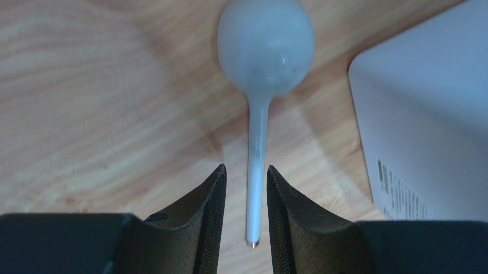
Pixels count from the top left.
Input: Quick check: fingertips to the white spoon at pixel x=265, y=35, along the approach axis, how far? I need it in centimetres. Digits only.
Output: 2.5
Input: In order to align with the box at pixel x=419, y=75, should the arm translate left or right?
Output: right
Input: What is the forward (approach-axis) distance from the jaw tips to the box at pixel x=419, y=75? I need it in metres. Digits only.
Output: 0.006
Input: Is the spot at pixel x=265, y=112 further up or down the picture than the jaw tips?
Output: up
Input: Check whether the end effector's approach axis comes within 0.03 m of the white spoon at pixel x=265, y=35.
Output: no
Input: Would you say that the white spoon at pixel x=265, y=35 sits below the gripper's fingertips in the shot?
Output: no
